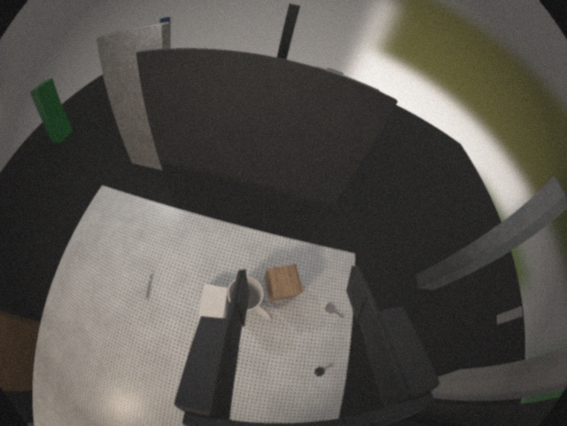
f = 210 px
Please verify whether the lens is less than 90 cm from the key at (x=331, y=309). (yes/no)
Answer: Yes
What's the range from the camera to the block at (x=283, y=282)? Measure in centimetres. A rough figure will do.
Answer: 40 cm
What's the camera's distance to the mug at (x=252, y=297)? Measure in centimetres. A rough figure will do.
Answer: 43 cm
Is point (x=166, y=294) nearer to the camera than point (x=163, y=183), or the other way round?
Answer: Point (x=166, y=294)
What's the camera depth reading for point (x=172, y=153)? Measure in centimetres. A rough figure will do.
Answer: 79 cm
